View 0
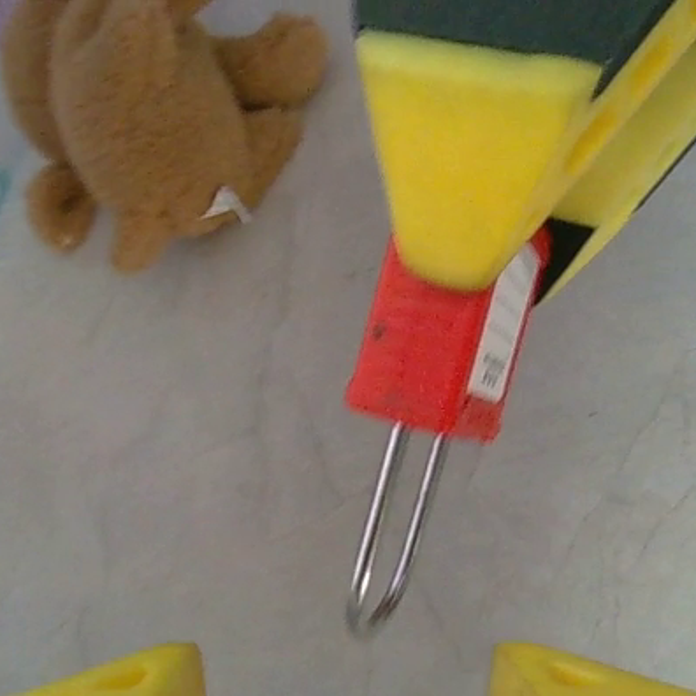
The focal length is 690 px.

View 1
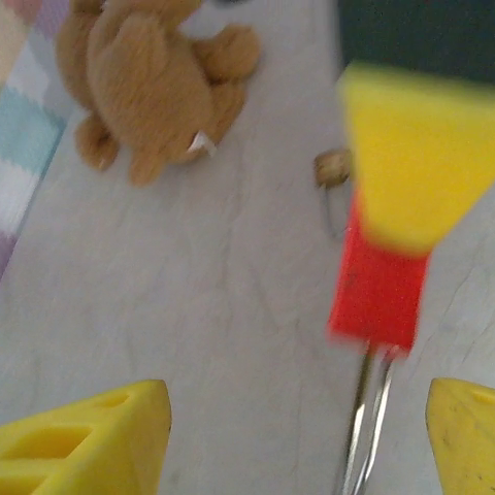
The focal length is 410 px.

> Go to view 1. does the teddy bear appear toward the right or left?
left
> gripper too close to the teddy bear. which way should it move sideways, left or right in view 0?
right
